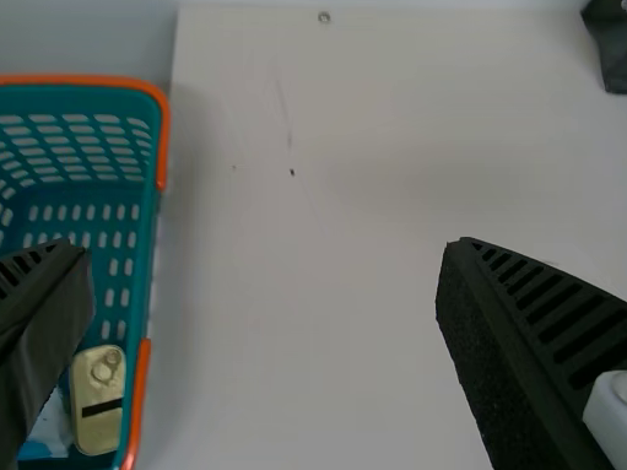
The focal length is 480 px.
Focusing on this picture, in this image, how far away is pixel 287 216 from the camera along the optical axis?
0.458 meters

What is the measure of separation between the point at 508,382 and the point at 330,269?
363 millimetres

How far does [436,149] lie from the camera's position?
496 millimetres

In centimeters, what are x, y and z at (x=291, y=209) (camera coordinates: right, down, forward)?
(-2.2, -2.5, 46.1)

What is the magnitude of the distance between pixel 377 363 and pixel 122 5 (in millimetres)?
484

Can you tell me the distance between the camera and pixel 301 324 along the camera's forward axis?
0.423 metres

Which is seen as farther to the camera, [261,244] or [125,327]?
[125,327]

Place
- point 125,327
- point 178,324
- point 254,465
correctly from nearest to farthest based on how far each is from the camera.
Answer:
1. point 254,465
2. point 178,324
3. point 125,327

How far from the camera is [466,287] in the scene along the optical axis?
0.321 ft

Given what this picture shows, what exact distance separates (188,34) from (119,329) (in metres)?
0.346

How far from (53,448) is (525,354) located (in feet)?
1.720

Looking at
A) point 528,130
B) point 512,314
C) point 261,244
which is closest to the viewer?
point 512,314

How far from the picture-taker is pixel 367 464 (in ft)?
1.274

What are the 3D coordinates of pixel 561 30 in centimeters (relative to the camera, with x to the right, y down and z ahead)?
(29.8, -24.6, 56.8)

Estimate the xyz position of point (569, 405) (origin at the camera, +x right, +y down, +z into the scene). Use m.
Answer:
(0.037, 0.024, 0.070)

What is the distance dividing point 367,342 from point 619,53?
41.3 cm

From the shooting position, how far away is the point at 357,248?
45.1 cm

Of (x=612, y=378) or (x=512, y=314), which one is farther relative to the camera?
(x=512, y=314)

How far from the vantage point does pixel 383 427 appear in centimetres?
39.9

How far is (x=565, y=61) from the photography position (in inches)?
21.66

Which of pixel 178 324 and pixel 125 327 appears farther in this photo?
pixel 125 327

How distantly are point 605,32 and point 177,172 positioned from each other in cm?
49.7

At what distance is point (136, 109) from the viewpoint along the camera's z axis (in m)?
0.462
